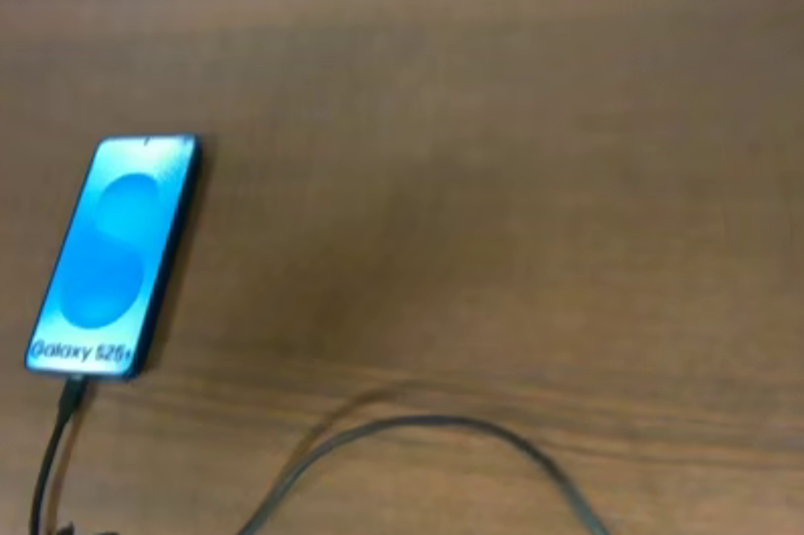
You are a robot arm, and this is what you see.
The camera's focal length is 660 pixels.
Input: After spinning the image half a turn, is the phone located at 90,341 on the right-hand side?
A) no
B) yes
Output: B)
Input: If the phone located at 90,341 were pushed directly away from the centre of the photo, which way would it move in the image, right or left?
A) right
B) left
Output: B)
